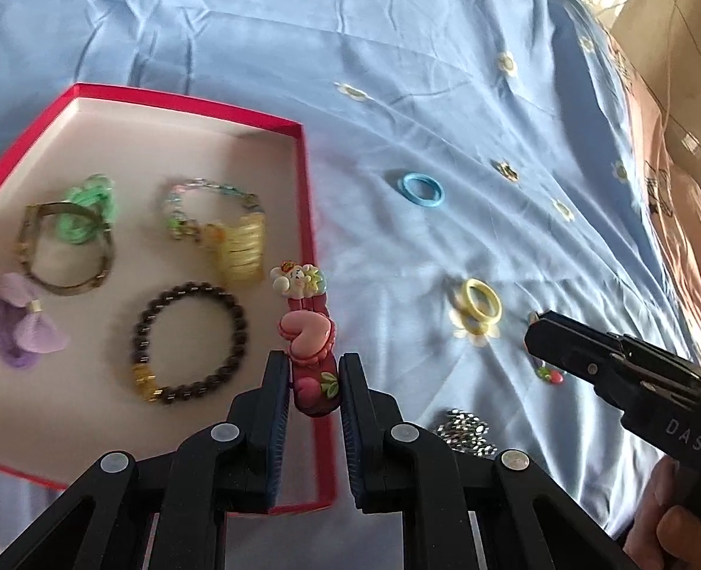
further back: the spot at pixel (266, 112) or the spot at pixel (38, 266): the spot at pixel (266, 112)
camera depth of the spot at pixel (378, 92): 42 cm
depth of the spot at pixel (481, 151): 45 cm
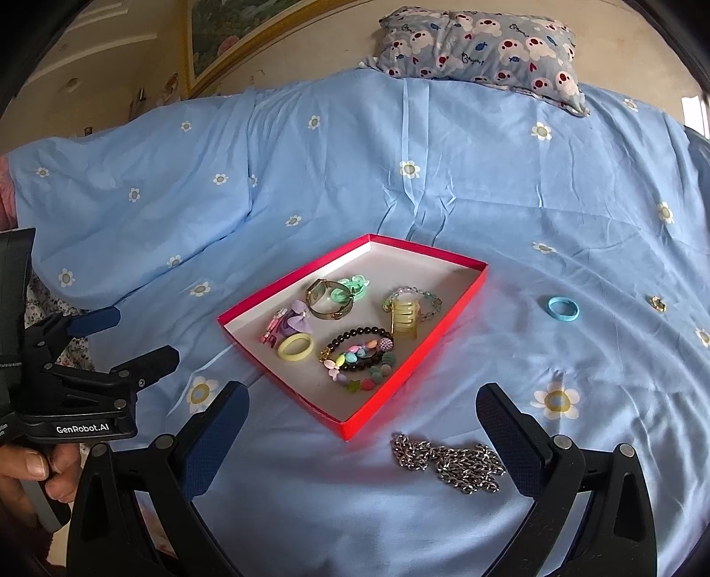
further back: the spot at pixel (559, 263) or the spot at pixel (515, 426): the spot at pixel (559, 263)
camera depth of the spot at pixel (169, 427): 21 cm
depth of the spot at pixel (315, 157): 65 cm
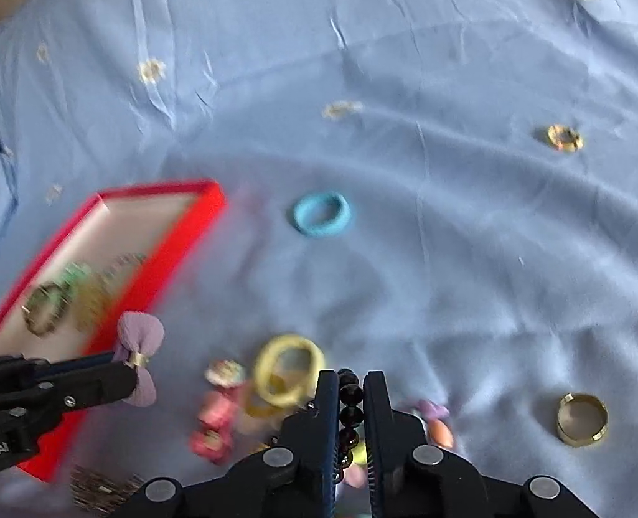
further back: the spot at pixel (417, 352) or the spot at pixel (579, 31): the spot at pixel (579, 31)
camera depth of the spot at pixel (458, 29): 36 cm
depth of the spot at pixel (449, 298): 18 cm
